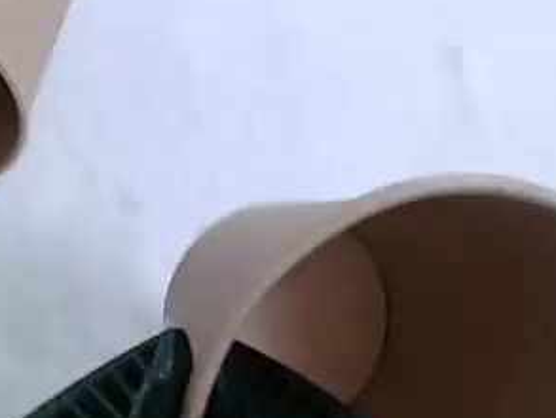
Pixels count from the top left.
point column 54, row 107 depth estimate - 286 millimetres
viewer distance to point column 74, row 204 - 270 millimetres
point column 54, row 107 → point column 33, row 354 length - 88 millimetres
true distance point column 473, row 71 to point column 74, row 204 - 174 millimetres
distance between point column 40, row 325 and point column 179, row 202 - 62 millimetres
